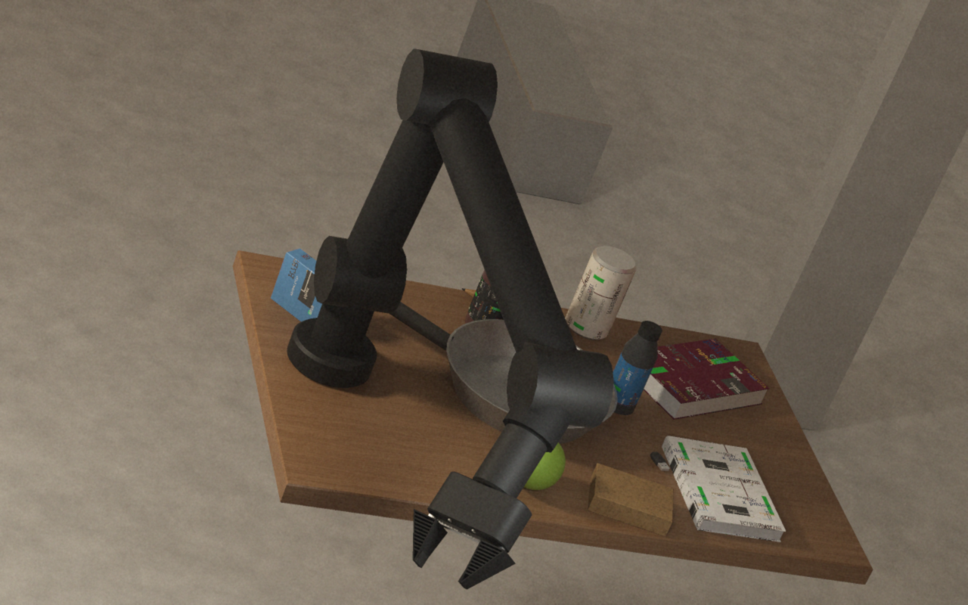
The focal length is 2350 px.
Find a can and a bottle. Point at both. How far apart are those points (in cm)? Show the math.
Can: pixel (600, 293), depth ≈ 328.4 cm
Bottle: pixel (635, 367), depth ≈ 314.5 cm
Offset across the image ≈ 10.7 cm
Depth offset = 328.4 - 314.5 = 13.9 cm
Straight-line distance = √(offset across the image² + depth offset²) = √(10.7² + 13.9²) = 17.5 cm
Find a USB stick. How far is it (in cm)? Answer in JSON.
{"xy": [659, 461], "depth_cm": 310.0}
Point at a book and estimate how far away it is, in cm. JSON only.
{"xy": [722, 488], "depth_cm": 307.5}
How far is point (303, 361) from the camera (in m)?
2.996
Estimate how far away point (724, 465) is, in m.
3.126
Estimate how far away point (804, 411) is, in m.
4.650
